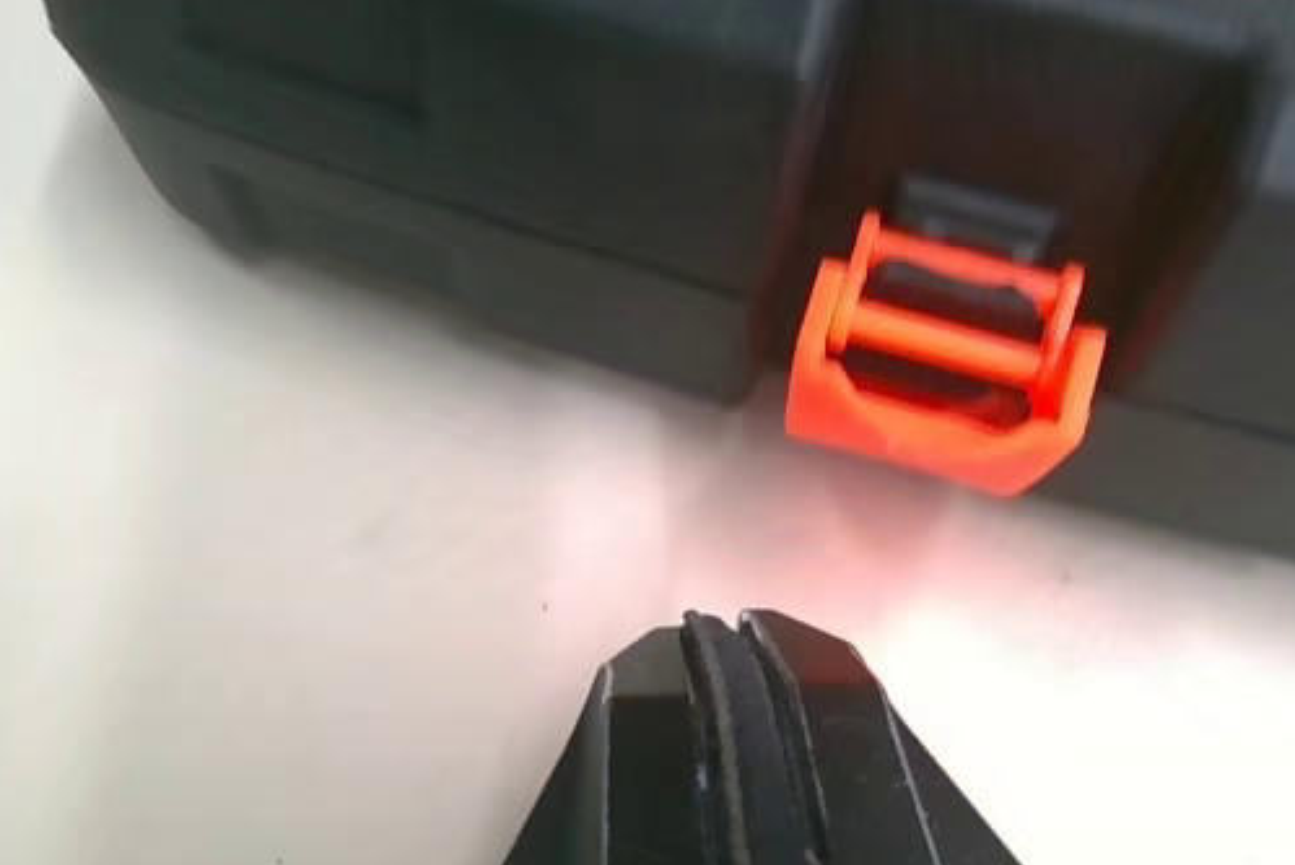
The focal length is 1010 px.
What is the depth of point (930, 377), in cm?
9.6
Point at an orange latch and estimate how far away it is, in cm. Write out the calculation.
Location: (927, 435)
Opposite edges: (805, 320), (1092, 394)
Apparent size = sqrt((1092 - 805)^2 + (394 - 320)^2) = 296 px
Actual size: about 2.6 cm
Distance from the camera = focal length * actual size / apparent size = 1010 * 2.6 / 296 = 8.9 cm
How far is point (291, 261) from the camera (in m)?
0.132
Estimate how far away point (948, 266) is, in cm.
9.1
